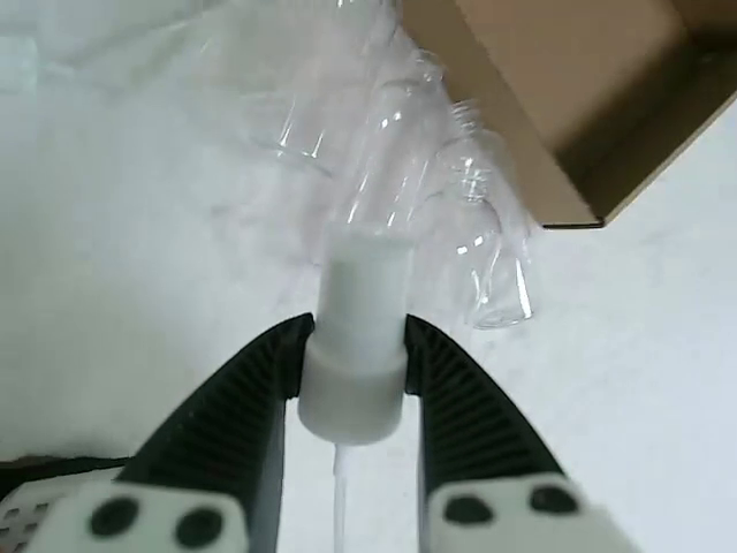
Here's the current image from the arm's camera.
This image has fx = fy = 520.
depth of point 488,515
That's 75 millimeters.
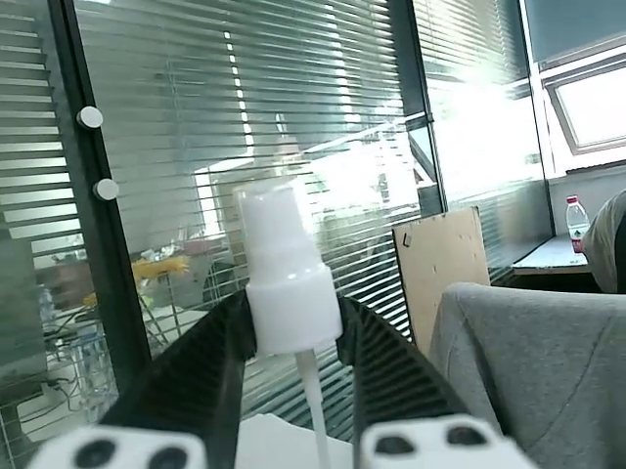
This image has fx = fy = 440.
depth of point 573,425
That's 440 millimeters.
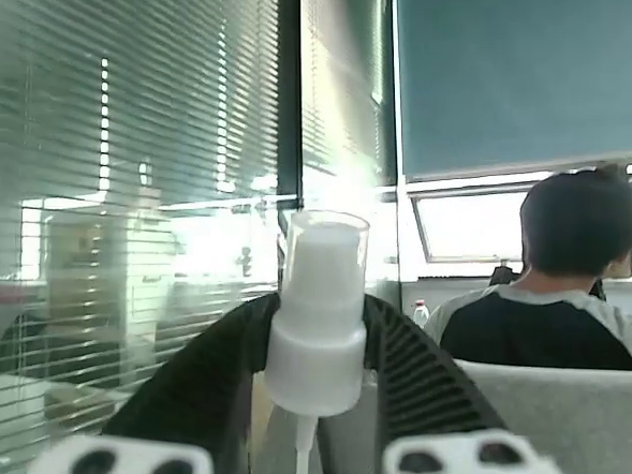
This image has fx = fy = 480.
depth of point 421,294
That's 2013 millimeters.
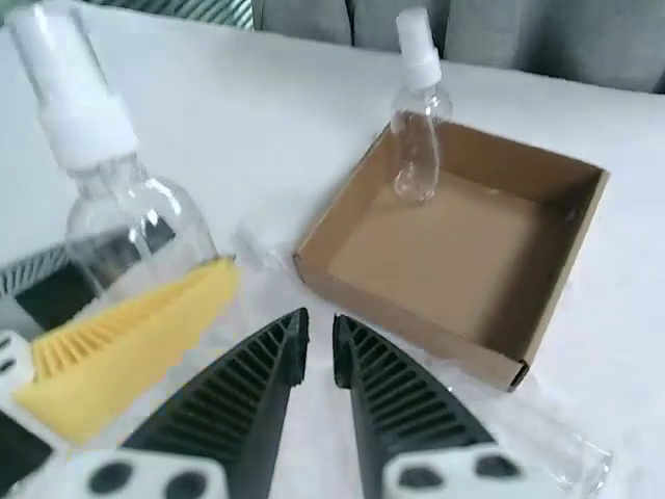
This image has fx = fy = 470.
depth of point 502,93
That's 448 millimeters.
